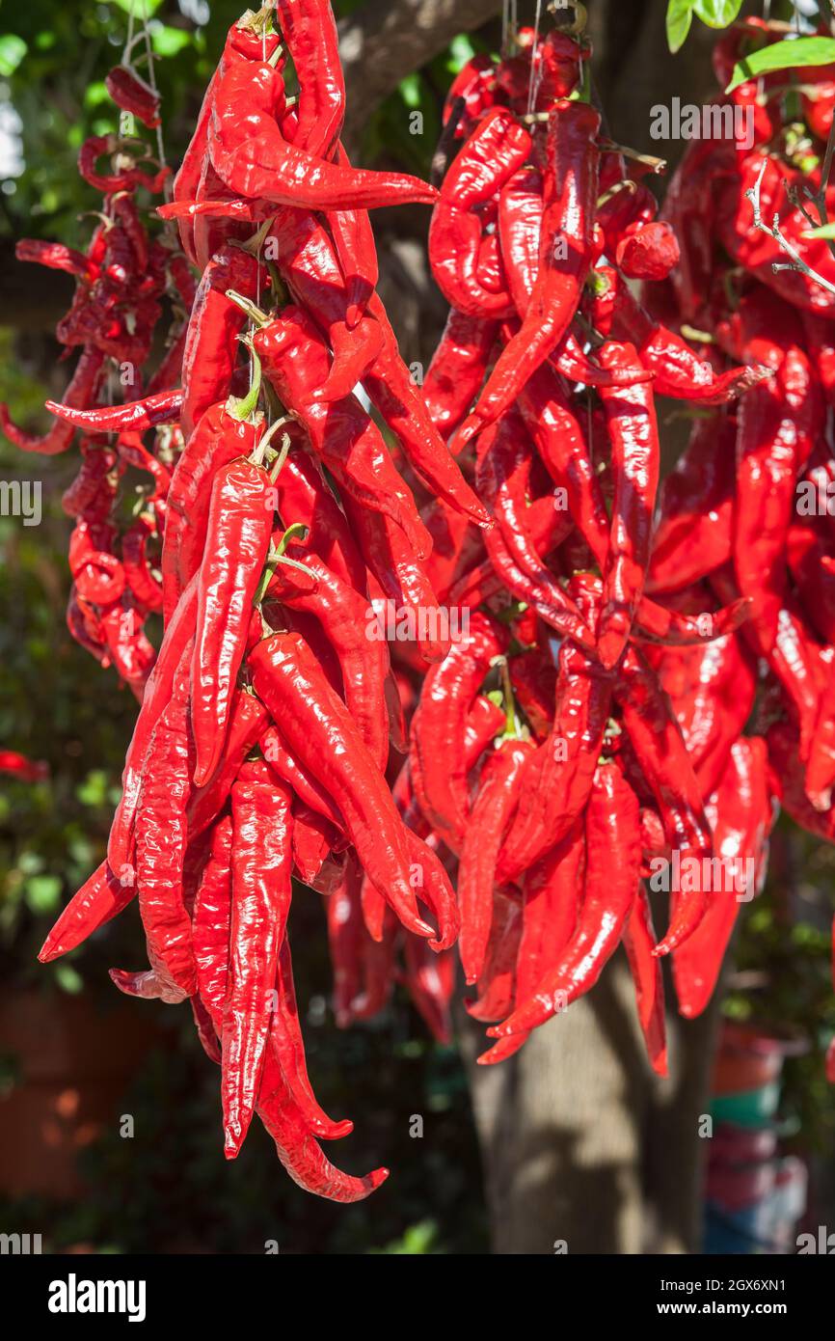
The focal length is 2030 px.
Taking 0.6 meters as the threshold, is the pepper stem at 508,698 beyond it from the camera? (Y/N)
Y
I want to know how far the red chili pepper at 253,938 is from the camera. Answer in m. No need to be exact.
Depth: 0.75 meters.
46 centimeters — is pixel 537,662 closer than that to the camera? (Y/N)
N
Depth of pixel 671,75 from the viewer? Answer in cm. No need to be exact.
Close to 117 centimeters.
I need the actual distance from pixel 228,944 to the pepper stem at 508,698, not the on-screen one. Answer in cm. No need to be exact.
Straight line: 21 centimeters.
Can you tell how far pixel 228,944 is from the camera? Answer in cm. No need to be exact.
It's roughly 76 centimeters from the lens.
